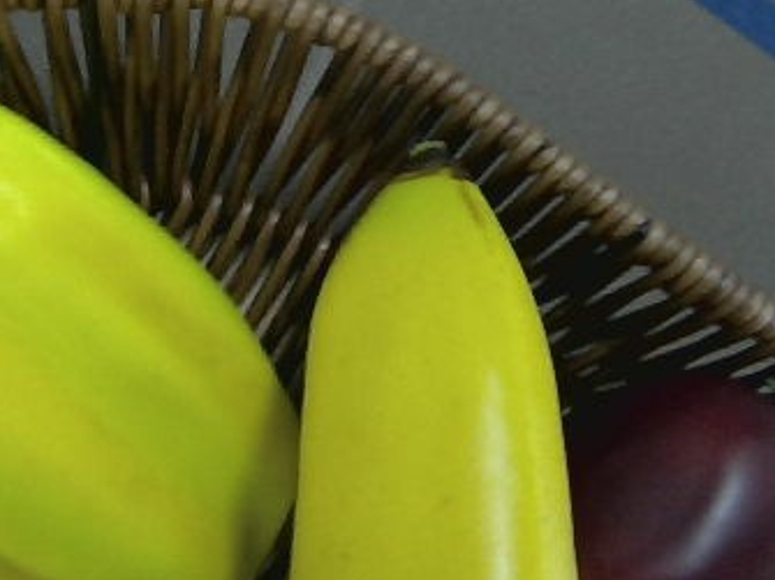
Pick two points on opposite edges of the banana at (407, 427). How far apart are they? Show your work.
Physical size ≈ 3.4 cm
Endpoints: (304, 427), (558, 427)
Size in the image = 558 - 304 = 254 px
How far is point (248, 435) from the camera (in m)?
0.17
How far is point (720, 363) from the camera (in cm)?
20.3
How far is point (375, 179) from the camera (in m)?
0.20
